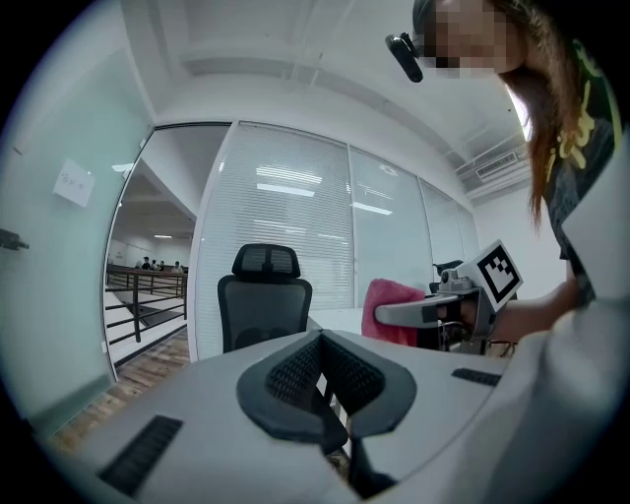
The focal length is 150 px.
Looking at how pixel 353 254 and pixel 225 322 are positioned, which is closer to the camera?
pixel 225 322

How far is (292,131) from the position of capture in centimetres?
116.4

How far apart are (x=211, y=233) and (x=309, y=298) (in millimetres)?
748

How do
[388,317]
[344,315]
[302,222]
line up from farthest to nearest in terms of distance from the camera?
[302,222] > [344,315] > [388,317]

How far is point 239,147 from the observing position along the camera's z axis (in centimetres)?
98.8

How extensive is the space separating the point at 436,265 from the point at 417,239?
34.1cm

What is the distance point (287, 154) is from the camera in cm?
111.3

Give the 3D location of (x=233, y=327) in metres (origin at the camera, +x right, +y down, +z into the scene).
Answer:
(-0.431, 0.386, 0.670)

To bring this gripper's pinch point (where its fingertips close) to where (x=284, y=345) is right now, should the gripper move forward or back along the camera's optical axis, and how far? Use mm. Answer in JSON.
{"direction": "back", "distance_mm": 21}

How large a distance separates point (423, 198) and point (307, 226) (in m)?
1.631

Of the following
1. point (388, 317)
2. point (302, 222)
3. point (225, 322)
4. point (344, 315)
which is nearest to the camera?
point (388, 317)

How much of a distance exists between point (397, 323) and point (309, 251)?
88.5 cm

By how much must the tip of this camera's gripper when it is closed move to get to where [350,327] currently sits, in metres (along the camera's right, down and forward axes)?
(0.145, 0.277, 0.505)

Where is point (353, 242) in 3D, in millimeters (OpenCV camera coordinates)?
(292, -83, 1141)

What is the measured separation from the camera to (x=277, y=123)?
108.9 cm

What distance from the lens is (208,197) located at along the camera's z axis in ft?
2.742

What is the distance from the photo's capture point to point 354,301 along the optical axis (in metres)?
1.061

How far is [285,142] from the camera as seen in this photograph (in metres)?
1.128

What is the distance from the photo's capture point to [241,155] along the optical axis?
0.984 meters

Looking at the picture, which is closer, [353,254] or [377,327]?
[377,327]

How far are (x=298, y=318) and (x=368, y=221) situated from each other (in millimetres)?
943

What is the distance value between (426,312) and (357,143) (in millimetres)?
1788

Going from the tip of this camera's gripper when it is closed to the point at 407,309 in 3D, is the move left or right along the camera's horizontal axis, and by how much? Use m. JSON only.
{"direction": "right", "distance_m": 0.101}

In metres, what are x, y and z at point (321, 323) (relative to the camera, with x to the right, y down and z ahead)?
(0.023, 0.337, 0.675)

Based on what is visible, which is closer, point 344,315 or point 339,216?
point 344,315

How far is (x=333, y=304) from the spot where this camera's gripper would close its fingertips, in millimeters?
958

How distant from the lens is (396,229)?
1.324m
